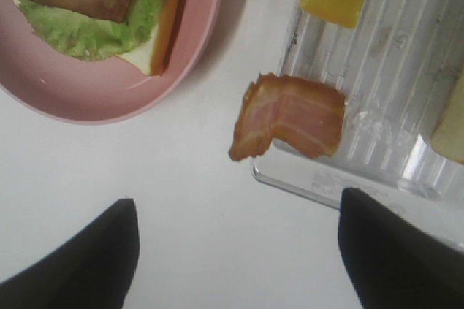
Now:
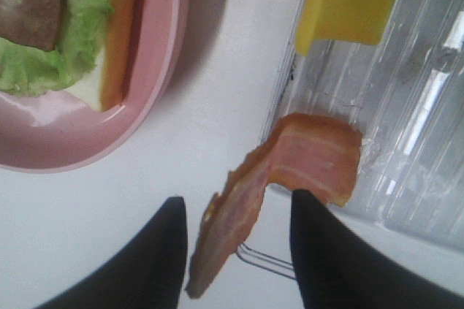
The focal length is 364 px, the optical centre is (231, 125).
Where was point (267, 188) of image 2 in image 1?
[273, 142]
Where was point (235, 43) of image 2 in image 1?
[252, 28]
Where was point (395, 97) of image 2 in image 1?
[368, 68]
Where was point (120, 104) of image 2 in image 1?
[160, 75]
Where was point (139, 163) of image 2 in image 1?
[169, 127]
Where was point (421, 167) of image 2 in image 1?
[390, 123]
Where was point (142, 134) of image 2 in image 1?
[173, 103]
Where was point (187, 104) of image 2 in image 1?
[212, 77]
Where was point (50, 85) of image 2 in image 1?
[114, 50]
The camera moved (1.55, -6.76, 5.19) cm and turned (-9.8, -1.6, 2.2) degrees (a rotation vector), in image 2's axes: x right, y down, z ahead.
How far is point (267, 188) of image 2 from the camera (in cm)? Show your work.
Same point in image 1: (273, 142)
Lens distortion: small
Corrected for the turn = (273, 142) rotated by (9.8, 1.6, -2.2) degrees = (283, 78)
Disparity in y = 78 - 188 = -110 px
Pixels from centre = 78 - 125 = -47 px
Depth = (focal length * move down - pixels from centre * move ahead) / disparity = (364 * (-6.76) - (-47) * 5.19) / (-110) = (-2460.64 - (-243.93)) / (-110) = -2216.71 / (-110) = 20.2 cm
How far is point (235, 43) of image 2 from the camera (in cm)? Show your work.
Same point in image 1: (252, 28)
Lens distortion: small
Corrected for the turn = (252, 28) rotated by (9.8, 1.6, -2.2) degrees = (259, -44)
Disparity in y = -44 - 43 = -87 px
Pixels from centre = -44 - 125 = -169 px
Depth = (focal length * move down - pixels from centre * move ahead) / disparity = (364 * (-6.76) - (-169) * 5.19) / (-87) = (-2460.64 - (-877.11)) / (-87) = -1583.53 / (-87) = 18.2 cm
